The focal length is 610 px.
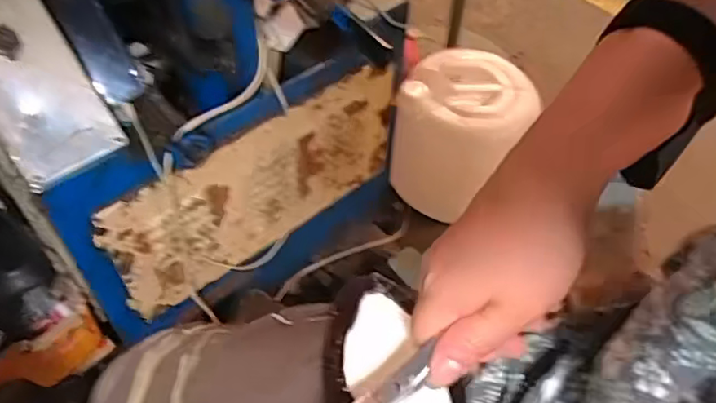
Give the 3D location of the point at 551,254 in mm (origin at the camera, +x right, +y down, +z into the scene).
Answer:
(95, 26, 297)

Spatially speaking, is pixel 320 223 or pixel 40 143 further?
pixel 320 223

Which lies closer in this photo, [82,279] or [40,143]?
[40,143]

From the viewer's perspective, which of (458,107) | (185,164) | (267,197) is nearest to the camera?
(185,164)

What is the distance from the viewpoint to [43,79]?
29.67 inches

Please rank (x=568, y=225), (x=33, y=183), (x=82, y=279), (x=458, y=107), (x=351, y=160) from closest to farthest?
(x=568, y=225)
(x=33, y=183)
(x=82, y=279)
(x=351, y=160)
(x=458, y=107)

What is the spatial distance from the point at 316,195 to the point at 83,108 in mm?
498

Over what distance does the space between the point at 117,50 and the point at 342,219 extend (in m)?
0.692

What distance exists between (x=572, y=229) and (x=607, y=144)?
0.046 m

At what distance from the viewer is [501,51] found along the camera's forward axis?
76.72 inches

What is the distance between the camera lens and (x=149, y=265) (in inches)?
37.66

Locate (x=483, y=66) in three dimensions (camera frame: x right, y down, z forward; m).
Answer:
(0.289, -0.312, 1.408)

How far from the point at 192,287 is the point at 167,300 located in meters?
0.045

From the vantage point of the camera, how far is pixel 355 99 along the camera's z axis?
1.060 metres

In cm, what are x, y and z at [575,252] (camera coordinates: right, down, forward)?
(10.6, 2.5, 29.8)

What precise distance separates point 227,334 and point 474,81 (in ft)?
3.391

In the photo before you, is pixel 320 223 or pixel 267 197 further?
pixel 320 223

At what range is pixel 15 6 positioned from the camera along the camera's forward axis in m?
0.751

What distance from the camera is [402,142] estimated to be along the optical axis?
4.355ft

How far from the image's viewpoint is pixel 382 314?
1.369 ft

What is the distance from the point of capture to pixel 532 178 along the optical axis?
305 mm

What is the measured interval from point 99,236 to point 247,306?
396mm

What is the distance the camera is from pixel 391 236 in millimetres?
1399
